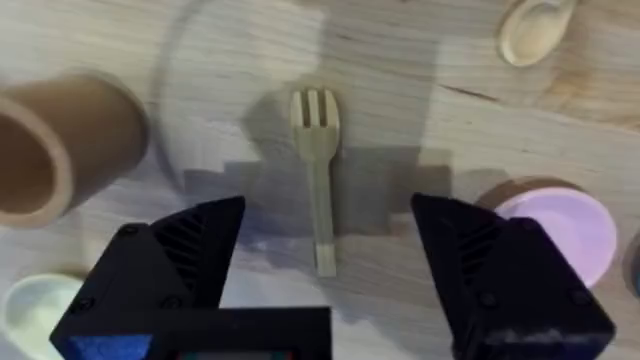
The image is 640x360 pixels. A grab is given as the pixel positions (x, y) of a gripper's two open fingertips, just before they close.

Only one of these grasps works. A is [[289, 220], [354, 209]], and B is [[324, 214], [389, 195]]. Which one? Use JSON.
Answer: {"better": "A", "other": "finger_hits_object"}

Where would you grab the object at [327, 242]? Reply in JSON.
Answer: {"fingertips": [[290, 193], [351, 186]]}

